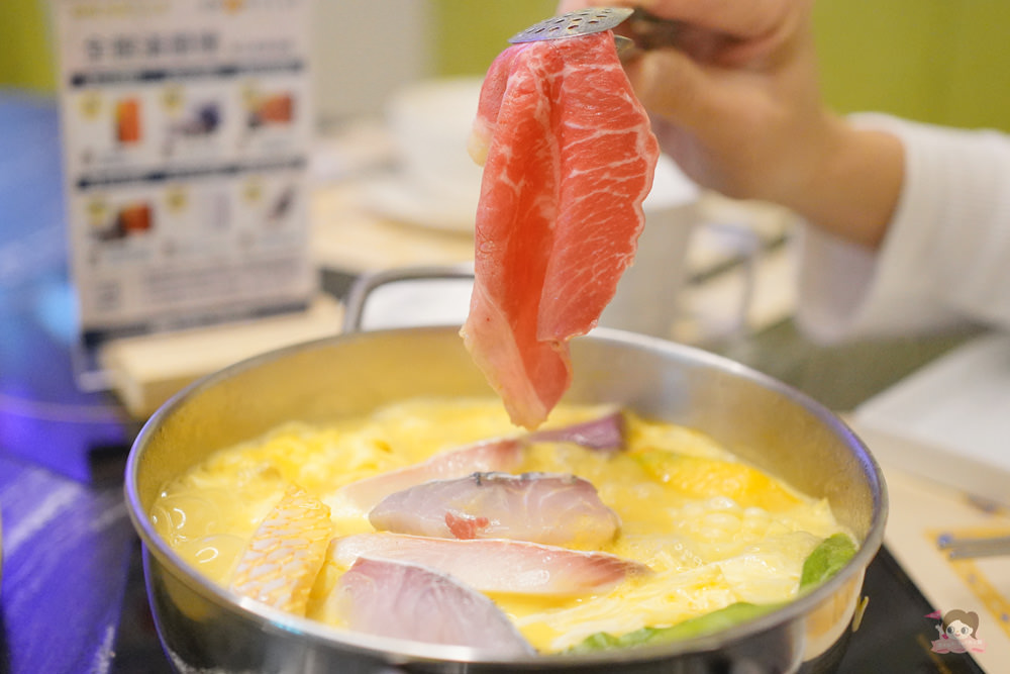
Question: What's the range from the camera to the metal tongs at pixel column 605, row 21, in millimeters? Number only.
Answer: 421

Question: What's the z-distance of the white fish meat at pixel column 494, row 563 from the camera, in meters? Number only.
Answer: 0.399

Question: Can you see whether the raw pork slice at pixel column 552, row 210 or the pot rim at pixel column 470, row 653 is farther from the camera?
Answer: raw pork slice

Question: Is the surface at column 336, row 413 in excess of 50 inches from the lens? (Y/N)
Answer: N

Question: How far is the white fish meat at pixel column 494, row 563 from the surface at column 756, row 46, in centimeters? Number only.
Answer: 27.9

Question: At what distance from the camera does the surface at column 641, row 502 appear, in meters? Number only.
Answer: 0.468

